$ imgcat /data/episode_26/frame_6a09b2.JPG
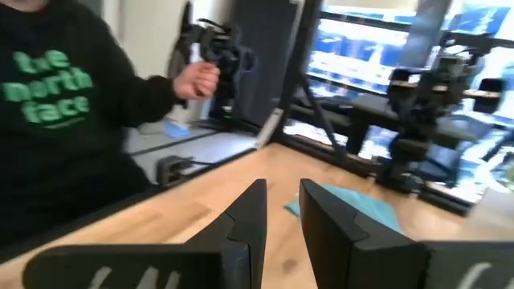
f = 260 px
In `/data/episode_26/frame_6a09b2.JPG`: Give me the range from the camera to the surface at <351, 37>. Roughly 348.3 centimetres.
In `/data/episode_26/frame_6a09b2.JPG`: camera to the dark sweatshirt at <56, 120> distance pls 63.7 centimetres, roughly.
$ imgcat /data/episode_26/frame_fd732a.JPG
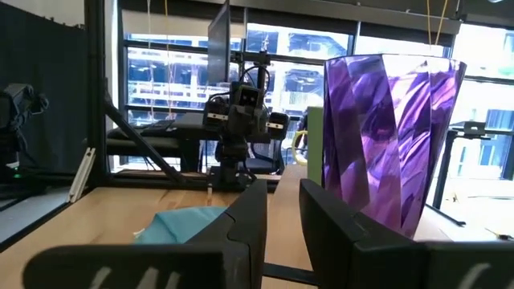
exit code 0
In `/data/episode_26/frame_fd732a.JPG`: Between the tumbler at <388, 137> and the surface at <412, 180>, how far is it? Just about 3.2 centimetres.
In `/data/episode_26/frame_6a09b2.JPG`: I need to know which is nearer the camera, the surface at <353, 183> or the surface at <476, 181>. It looks like the surface at <353, 183> is nearer.
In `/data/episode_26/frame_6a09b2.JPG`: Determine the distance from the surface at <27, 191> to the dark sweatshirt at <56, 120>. Straight line: 18.5 centimetres.
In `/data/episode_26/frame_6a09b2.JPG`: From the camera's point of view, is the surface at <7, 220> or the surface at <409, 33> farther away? The surface at <409, 33> is the more distant one.
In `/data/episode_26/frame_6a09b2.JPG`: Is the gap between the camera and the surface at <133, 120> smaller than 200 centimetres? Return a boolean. true
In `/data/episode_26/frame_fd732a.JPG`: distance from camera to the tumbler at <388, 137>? 16.2 centimetres or so.
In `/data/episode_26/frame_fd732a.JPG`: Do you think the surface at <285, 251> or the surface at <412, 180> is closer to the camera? The nearer one is the surface at <412, 180>.
